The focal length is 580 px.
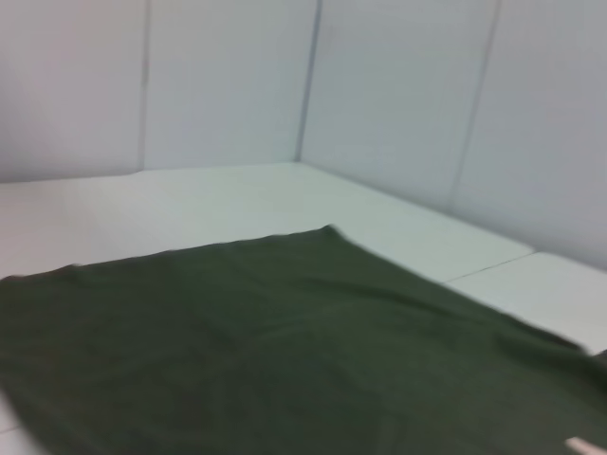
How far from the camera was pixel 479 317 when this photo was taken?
64.1cm

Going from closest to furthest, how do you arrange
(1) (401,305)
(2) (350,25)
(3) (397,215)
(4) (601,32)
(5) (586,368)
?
(5) (586,368)
(1) (401,305)
(4) (601,32)
(3) (397,215)
(2) (350,25)

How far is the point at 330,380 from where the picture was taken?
494mm

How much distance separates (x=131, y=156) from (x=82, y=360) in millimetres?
623

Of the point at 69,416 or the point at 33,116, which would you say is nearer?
the point at 69,416

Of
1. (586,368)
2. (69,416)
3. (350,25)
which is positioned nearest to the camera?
(69,416)

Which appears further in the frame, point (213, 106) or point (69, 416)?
point (213, 106)

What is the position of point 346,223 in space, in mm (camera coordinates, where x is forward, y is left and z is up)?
(935, -80, 14)

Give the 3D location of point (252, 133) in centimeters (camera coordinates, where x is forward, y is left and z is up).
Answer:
(120.9, 9.3, 20.7)

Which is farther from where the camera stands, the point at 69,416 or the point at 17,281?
the point at 17,281

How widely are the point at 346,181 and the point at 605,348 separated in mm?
663

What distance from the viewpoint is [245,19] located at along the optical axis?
1.111 m

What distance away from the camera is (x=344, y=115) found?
1219mm

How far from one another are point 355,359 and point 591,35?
66.9 cm

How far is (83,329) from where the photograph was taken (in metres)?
0.521

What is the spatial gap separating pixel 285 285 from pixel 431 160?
549mm

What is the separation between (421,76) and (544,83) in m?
0.230

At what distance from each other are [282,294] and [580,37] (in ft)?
2.075

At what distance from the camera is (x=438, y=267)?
2.640ft

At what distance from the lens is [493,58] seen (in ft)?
3.252

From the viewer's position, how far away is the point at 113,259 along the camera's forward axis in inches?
26.73

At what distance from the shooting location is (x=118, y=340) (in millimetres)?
511

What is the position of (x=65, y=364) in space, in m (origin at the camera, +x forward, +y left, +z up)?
(0.469, 0.186, -0.107)
